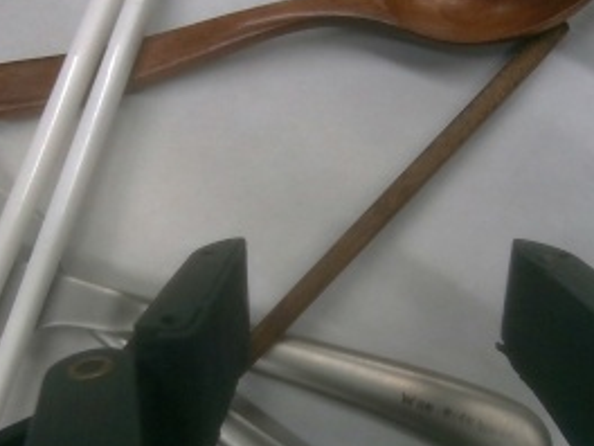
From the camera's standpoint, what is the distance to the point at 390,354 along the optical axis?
12.6 centimetres

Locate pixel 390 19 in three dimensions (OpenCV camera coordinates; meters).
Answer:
(0.025, -0.055, 0.132)

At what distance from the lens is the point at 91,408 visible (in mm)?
57

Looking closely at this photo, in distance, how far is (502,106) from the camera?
135 millimetres

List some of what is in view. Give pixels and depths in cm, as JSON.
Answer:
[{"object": "wooden spoon", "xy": [307, 19], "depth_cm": 13.5}, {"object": "brown chopstick", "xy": [408, 188], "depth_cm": 13.2}]

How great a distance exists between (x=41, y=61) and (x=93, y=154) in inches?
1.20

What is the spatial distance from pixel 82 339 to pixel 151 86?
74 mm

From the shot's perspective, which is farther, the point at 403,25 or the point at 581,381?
the point at 403,25

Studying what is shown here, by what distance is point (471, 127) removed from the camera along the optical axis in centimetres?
13.3

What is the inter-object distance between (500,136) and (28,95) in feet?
0.44

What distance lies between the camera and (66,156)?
143mm

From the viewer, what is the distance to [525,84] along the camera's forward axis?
0.445 feet

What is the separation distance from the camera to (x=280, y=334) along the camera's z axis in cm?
12.6

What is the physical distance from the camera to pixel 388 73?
0.14m

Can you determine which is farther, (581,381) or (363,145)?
(363,145)

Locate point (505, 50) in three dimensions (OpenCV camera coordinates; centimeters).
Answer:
(6.0, -4.9, 13.7)

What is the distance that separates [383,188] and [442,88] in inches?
1.32
